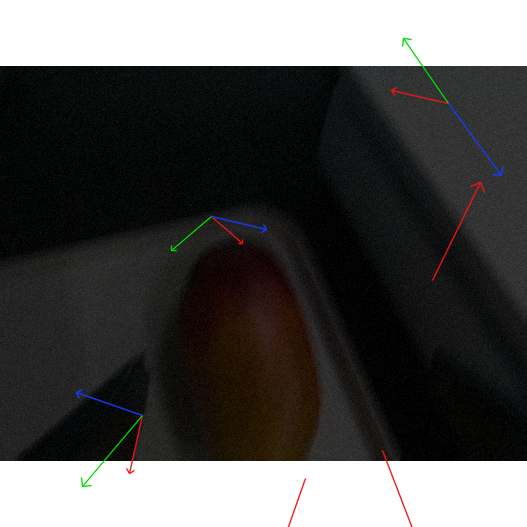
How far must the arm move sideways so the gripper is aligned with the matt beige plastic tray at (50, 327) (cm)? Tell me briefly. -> 12.7 cm left, roughly.
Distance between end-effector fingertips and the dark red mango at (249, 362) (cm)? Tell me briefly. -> My estimate: 4.2 cm.
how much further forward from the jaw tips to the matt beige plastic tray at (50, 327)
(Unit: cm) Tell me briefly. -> About 8.5 cm along the axis.
